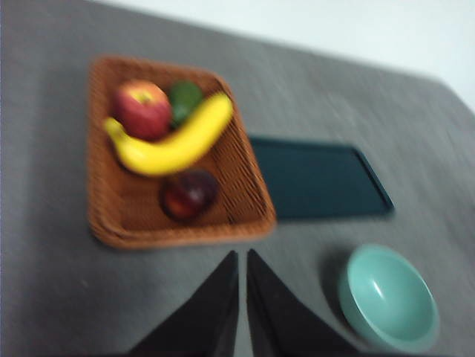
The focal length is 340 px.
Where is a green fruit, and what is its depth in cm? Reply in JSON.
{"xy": [186, 97], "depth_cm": 45.9}
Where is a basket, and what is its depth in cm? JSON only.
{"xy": [111, 224], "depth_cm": 31.1}
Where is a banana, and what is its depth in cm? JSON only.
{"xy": [175, 140], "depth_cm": 41.7}
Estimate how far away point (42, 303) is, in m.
0.305
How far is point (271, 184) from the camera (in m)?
0.505
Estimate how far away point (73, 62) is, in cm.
51.1
